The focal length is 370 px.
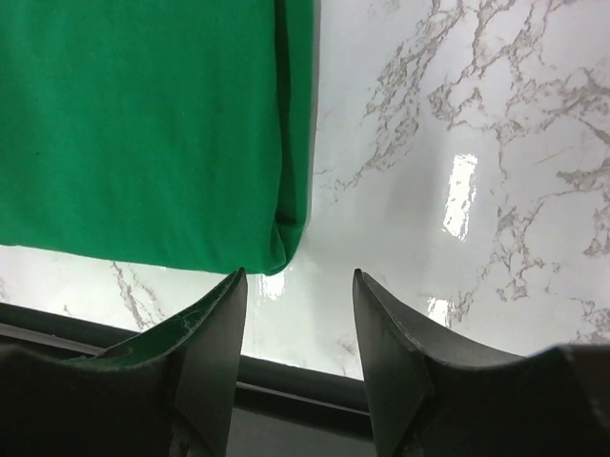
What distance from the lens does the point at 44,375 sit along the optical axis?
3.9cm

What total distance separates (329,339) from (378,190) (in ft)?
0.262

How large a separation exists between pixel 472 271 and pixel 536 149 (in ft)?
0.186

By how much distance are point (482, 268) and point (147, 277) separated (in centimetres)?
17.4

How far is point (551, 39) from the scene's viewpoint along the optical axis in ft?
0.451

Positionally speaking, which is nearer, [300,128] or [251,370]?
[300,128]

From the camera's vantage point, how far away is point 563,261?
154mm

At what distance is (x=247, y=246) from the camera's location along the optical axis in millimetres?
173

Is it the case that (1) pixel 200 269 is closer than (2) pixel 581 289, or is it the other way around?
(2) pixel 581 289

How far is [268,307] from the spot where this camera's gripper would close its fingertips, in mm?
52

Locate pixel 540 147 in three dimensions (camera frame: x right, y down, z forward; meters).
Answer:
(0.094, -0.033, 0.146)

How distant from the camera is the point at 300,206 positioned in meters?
0.175

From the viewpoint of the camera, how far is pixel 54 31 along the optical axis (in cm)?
17.4

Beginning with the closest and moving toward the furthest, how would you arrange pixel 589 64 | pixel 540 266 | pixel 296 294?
1. pixel 589 64
2. pixel 540 266
3. pixel 296 294

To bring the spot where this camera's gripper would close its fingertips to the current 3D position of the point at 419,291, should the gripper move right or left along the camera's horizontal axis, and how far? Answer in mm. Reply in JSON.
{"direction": "right", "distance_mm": 56}

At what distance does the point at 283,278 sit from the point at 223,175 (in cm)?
5.9

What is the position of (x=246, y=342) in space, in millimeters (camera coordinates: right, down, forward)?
(-31, 62, 203)

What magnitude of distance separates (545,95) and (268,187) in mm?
116

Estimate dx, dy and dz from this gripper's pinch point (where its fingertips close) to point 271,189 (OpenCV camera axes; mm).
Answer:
(-12, -38, 17)

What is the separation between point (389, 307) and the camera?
10.4 centimetres

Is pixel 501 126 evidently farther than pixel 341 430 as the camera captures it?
No

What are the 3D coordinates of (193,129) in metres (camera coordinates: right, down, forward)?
(-0.050, -0.045, 0.169)

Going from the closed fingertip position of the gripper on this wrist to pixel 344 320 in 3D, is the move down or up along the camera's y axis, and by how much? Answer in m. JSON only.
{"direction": "down", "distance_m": 0.025}

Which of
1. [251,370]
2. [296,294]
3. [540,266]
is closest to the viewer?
[540,266]

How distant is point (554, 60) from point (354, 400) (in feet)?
0.583

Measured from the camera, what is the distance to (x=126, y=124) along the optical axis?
17.7 centimetres

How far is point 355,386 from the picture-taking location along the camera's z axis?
0.193 metres
